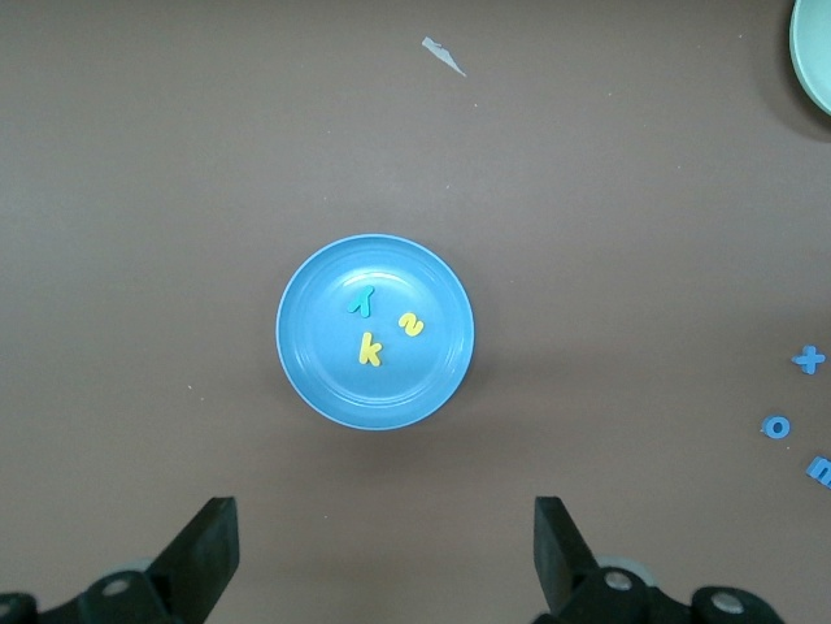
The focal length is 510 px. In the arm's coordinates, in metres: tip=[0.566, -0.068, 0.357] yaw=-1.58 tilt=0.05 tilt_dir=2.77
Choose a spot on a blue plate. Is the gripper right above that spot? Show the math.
Blue plate: at (370, 291)
Going straight down, the gripper lands at: (415, 332)
Offset right in the image: about -0.044 m
Offset up in the image: about 0.043 m
Image right, in the arm's axes = (cos(yaw), sin(yaw)) = (cos(-1.58), sin(-1.58)) = (-0.009, -1.000)
Image up, in the arm's axes = (-sin(yaw), cos(yaw)) = (1.000, -0.009)
Move = offset right * image right + offset up * image up = -0.044 * (-0.009, -1.000) + 0.043 * (1.000, -0.009) = (0.043, 0.044) m
Goal = tip + move = (0.566, -0.068) + (0.043, 0.044) = (0.609, -0.024) m
Distance to move = sqrt(0.043^2 + 0.044^2) = 0.062 m
Lined up (within 0.02 m)? 0.062 >= 0.02, so no
